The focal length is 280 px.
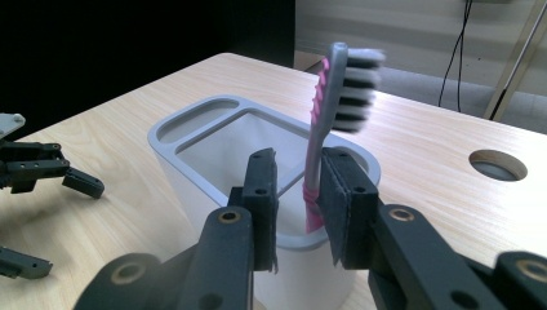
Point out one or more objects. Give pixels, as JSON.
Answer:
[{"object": "white holder", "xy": [195, 123]}, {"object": "grey-and-pink toothbrush", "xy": [316, 129]}]

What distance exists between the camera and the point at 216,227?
65 mm

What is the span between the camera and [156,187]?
31.7 centimetres

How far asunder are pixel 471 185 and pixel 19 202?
0.493m

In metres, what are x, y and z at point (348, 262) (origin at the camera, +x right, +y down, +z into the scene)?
(0.022, 0.031, 0.079)

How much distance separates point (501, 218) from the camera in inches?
9.54

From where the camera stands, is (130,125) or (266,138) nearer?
(266,138)

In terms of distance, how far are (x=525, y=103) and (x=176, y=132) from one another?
176.7 cm

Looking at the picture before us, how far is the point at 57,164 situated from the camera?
0.945 ft

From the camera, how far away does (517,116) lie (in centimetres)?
130.2

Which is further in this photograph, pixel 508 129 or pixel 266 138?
pixel 508 129

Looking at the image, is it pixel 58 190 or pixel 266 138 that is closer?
pixel 266 138

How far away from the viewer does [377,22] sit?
1.369m

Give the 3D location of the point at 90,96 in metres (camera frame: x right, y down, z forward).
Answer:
(-0.675, -0.216, 1.032)

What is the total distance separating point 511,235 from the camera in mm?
229

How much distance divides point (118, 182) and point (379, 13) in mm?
1414

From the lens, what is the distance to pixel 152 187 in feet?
1.041

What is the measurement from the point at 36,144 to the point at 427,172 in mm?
405
